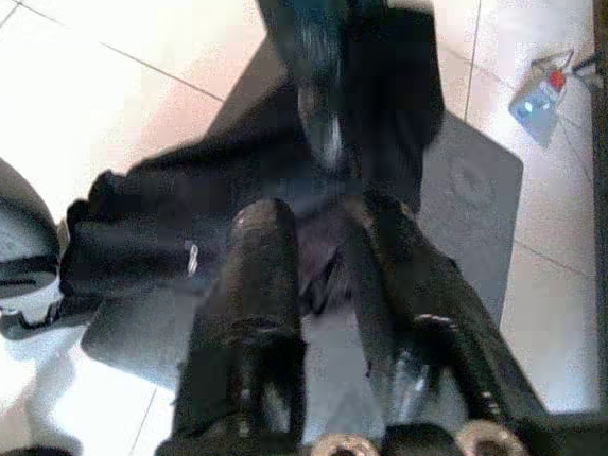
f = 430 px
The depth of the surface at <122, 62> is 35.4 inches.
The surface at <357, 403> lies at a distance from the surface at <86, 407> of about 18.2 inches.
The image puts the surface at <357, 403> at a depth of 18.6 inches.
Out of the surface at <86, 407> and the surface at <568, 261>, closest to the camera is the surface at <86, 407>.
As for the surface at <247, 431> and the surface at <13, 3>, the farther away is the surface at <13, 3>.
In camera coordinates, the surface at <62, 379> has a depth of 26.7 inches.
